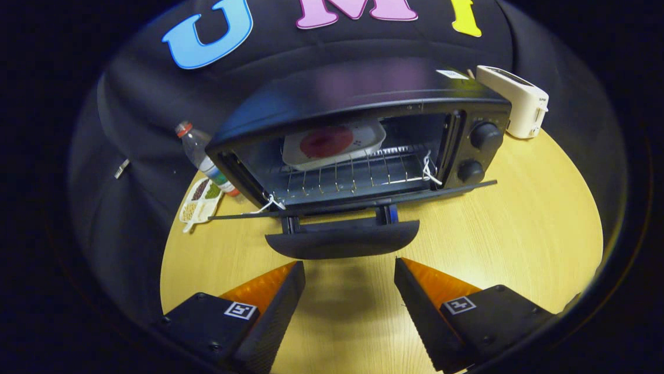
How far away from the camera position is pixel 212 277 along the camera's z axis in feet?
0.823

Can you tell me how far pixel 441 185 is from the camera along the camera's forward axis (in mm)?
212

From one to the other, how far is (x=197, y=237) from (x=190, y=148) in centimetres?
20.7

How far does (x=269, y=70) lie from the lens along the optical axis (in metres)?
0.471

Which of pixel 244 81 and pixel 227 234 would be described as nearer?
pixel 227 234

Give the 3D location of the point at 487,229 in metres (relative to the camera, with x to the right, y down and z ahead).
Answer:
(0.221, 0.071, 0.202)

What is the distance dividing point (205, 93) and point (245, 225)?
56.1cm

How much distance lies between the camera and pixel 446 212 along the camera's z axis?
23.9 cm

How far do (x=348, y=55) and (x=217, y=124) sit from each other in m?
0.536

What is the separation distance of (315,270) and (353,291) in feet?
0.191

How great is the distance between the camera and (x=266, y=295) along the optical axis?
0.092 metres

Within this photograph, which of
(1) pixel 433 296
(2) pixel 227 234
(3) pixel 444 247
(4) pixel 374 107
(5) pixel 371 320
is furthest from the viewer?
(2) pixel 227 234

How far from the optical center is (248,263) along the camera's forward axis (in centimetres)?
25.8

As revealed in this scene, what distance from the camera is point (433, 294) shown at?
7.9 centimetres

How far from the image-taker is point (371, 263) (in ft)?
0.729

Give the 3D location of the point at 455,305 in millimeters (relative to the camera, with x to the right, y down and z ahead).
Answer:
(55, 63, 57)

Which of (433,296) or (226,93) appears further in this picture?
(226,93)
